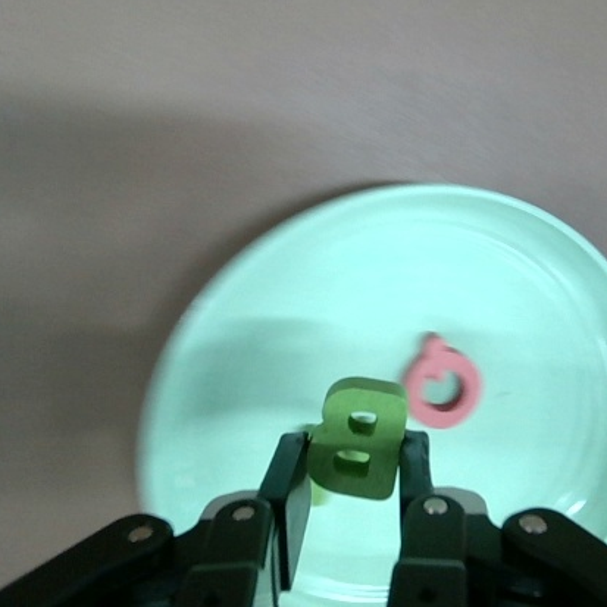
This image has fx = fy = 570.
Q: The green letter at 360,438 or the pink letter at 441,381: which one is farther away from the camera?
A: the pink letter
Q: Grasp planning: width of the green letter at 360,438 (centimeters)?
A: 2.5 cm
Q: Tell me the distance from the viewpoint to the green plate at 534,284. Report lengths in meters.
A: 0.229 m
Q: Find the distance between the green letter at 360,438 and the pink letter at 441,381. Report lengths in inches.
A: 3.5 in
